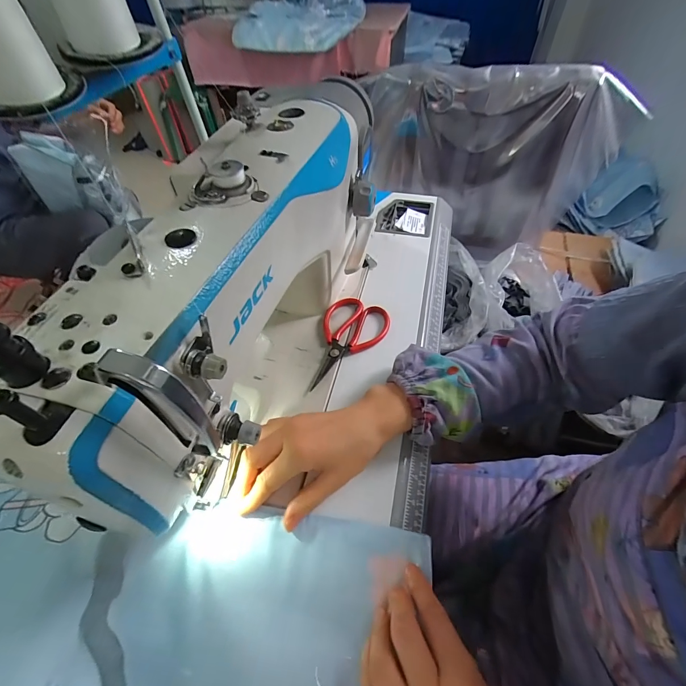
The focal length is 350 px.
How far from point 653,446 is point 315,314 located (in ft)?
1.248

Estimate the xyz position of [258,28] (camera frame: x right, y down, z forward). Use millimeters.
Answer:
(-475, -1760, 1942)

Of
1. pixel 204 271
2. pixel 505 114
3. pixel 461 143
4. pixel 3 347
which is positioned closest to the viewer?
pixel 3 347

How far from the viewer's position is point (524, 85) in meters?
0.737

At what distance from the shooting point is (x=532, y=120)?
777mm

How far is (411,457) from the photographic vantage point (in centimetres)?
37.2

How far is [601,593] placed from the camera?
27.5 centimetres

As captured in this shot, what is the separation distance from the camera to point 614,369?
1.013 ft

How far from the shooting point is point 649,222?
4.552 feet

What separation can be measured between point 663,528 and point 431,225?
0.526 m

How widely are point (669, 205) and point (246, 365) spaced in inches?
72.99

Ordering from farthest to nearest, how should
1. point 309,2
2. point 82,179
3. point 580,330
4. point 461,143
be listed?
1. point 309,2
2. point 82,179
3. point 461,143
4. point 580,330

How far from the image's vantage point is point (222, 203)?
0.849 ft

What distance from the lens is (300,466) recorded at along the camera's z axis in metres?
0.315

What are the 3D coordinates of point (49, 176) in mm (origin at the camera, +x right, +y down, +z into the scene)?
(-968, -549, 1144)

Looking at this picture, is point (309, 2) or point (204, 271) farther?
point (309, 2)

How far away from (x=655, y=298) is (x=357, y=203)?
0.310m

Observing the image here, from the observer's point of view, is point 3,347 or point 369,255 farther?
point 369,255

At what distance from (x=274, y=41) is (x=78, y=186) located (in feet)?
4.821

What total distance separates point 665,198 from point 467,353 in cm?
166.9

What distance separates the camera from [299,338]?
47.2 centimetres

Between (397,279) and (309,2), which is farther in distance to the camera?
(309,2)

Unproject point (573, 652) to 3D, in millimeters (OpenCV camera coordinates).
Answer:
(219, 294, 329)
